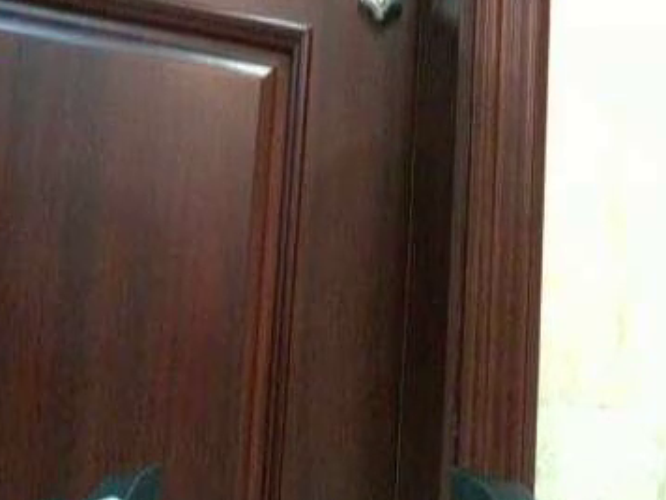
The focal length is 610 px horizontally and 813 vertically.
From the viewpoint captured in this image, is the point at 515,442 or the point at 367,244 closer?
the point at 515,442

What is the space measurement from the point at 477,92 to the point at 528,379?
0.19 m

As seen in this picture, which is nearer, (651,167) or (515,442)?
(515,442)

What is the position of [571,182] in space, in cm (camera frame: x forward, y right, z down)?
(57.0, 21.0, -4.5)

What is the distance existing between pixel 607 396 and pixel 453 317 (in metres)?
0.15

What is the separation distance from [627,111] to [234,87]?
1.206 ft

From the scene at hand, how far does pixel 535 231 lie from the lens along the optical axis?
538 millimetres

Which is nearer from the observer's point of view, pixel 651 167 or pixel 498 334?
pixel 498 334

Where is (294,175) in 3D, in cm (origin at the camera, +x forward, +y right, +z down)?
(60.8, -4.1, -5.5)

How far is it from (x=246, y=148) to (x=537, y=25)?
277 mm

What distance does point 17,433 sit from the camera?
0.52m

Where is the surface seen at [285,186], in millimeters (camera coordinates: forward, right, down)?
(605, -50, -47)

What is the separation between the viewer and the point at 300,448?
58.6cm

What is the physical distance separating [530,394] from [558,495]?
0.241ft

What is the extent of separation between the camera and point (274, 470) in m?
0.58

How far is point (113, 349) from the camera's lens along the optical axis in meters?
0.55

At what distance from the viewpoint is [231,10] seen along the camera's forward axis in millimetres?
602

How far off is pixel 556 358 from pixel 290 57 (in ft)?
1.07

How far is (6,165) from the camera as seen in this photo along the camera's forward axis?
53.5 cm

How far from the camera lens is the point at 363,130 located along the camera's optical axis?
630mm

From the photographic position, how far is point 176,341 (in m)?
0.56
